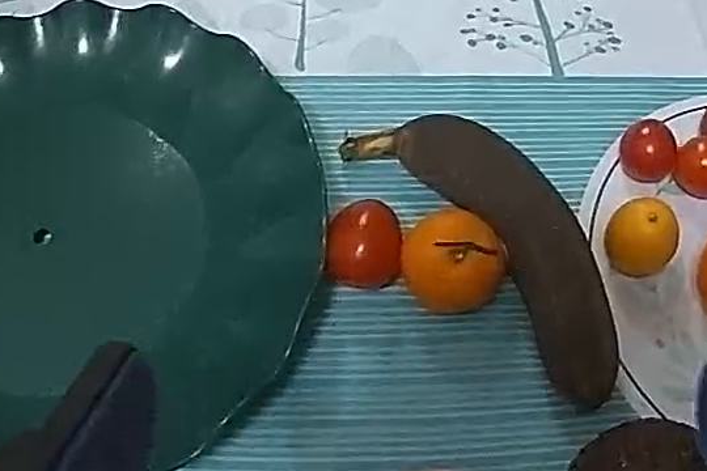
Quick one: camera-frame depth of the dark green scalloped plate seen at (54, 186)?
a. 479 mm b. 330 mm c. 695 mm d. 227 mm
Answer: b
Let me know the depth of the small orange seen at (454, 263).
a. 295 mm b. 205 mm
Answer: a
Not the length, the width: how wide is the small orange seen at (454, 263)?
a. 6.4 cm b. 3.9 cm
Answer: b
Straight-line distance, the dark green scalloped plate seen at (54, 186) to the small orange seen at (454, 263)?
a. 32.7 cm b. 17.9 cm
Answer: b
